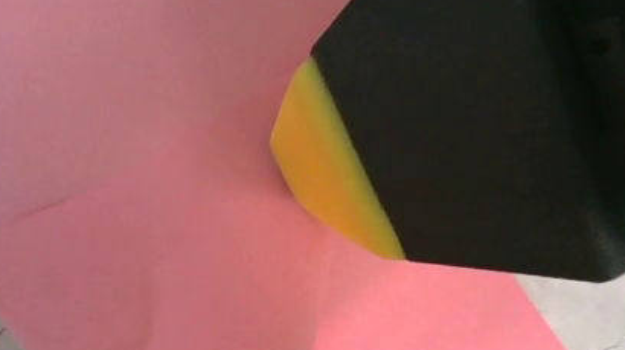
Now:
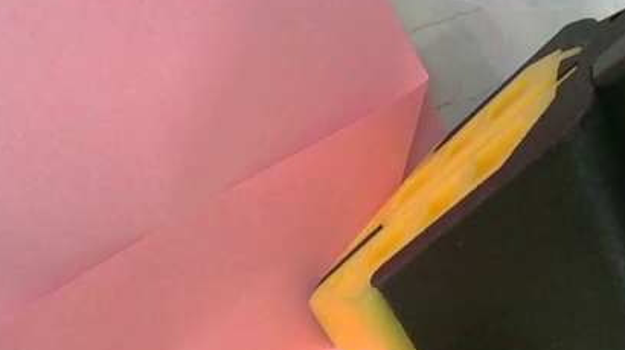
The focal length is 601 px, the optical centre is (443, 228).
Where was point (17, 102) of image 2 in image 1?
[32, 38]
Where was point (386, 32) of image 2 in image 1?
out of view
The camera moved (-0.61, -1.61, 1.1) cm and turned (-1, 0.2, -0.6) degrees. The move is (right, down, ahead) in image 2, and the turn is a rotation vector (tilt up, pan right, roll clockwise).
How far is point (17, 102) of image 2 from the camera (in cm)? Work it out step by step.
In image 1: (32, 38)
Lens distortion: too large to triangulate
Depth ≈ 9.0 cm
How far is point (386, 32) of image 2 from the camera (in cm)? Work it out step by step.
In image 1: out of view, so can't triangulate
Depth ≈ 12.2 cm
